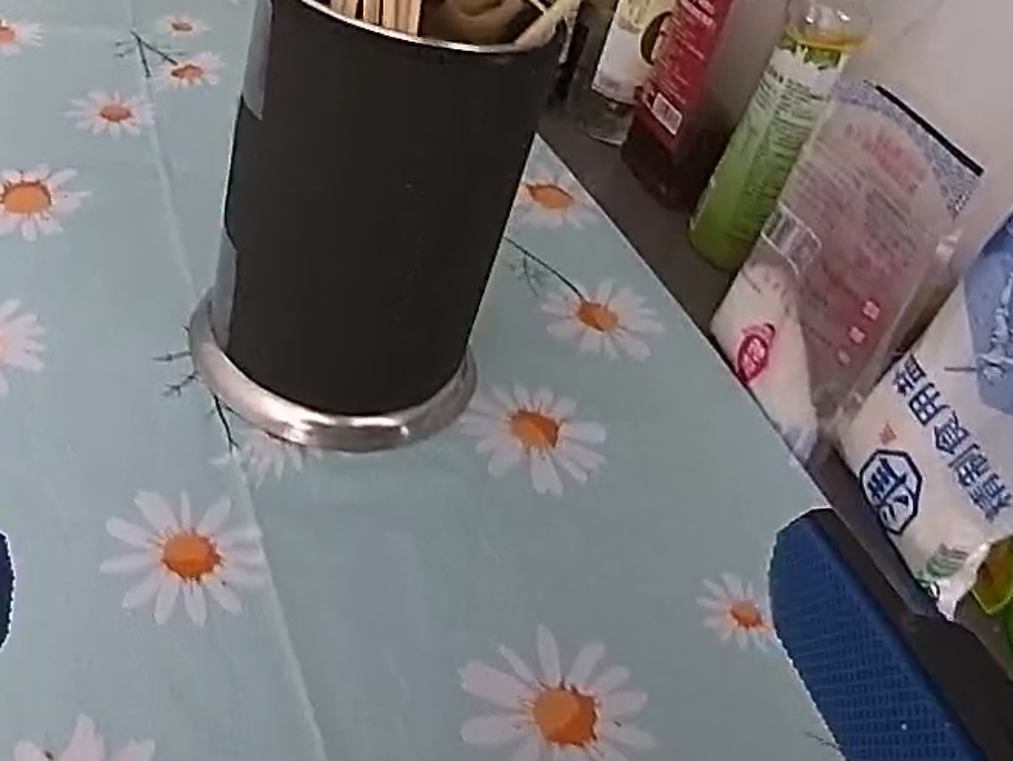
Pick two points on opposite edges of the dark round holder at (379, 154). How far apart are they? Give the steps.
Physical span ≈ 9.9 cm
Edges: (231, 170), (500, 241)
Span in pixels = √((500 - 231)² + (241 - 170)²) = 278 px
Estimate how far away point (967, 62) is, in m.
0.426
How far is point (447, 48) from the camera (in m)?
0.281
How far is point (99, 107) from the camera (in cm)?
53.3
